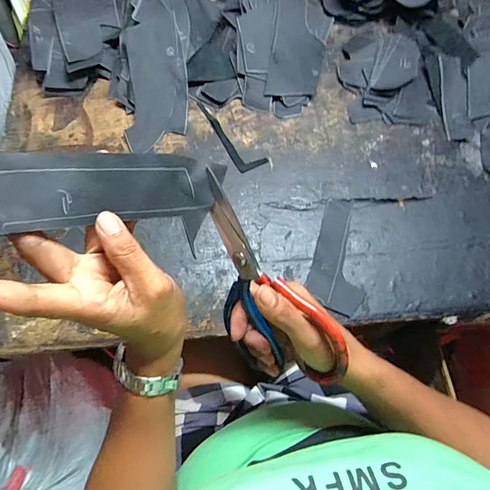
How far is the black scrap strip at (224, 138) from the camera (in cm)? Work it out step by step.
Opposite edges: (196, 102), (269, 163)
Real size ≈ 13.0 cm
Apparent size = √((269 - 196)² + (163 - 102)²) = 95 px
Focal length ≈ 360 px
Depth = focal length · real size / apparent size = 360 · 13.0 / 95 = 49.3 cm
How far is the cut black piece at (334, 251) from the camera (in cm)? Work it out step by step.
Opposite edges: (328, 200), (347, 318)
Real size ≈ 14.2 cm
Apparent size = √((347 - 328)² + (318 - 200)²) = 120 px
Depth = focal length · real size / apparent size = 360 · 14.2 / 120 = 42.6 cm
